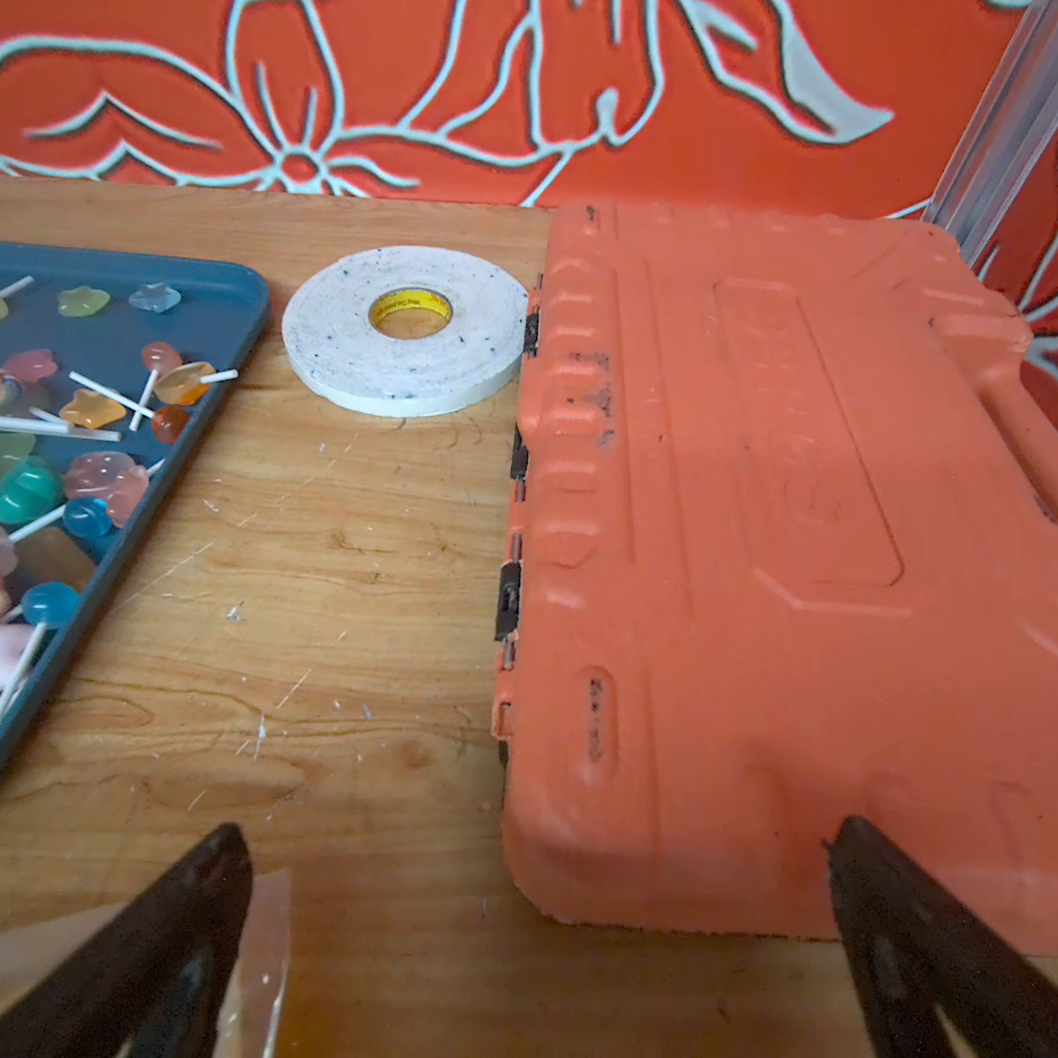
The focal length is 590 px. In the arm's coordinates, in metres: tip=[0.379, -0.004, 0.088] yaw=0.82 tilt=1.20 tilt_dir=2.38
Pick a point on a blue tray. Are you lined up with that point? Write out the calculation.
Blue tray: at (218, 321)
Spot straight below the gripper: (538, 938)
Offset right in the picture ≈ -0.163 m
Offset up in the picture ≈ 0.239 m
Picture right, in the arm's axes = (cos(yaw), sin(yaw)) = (cos(0.82), sin(0.82)) = (0.682, 0.731)
Picture up, in the arm's axes = (-sin(yaw), cos(yaw)) = (-0.731, 0.682)
Move = offset right × picture right + offset up × picture up = -0.163 × (0.682, 0.731) + 0.239 × (-0.731, 0.682) = (-0.286, 0.044) m
New position = tip + move = (0.379, -0.004) + (-0.286, 0.044) = (0.093, 0.040) m
Distance to move = √((-0.286)² + 0.044²) = 0.289 m
Lined up (within 0.02 m)? 0.289 ≥ 0.02, so no
